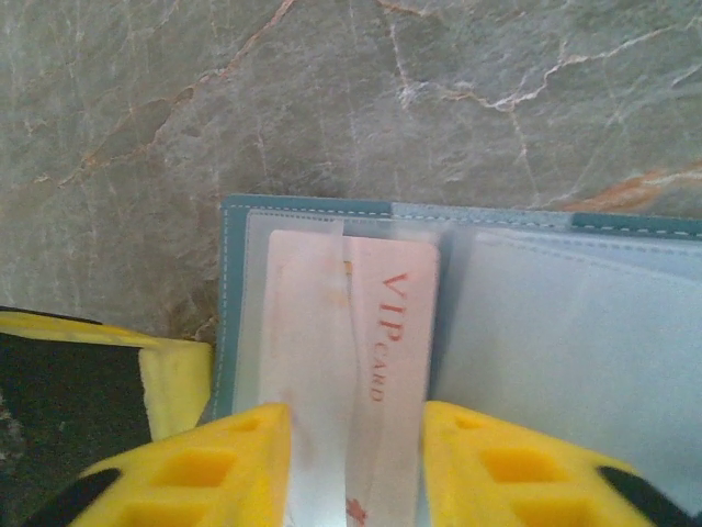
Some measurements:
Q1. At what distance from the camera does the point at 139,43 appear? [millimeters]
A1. I'd estimate 168 millimeters.

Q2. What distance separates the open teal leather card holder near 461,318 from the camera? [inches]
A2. Estimated at 4.0 inches.

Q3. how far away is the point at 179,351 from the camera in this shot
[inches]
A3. I'd say 4.8 inches.

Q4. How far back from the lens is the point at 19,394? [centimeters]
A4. Close to 9.1 centimeters.

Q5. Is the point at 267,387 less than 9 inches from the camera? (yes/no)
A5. Yes

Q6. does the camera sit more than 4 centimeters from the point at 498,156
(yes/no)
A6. Yes

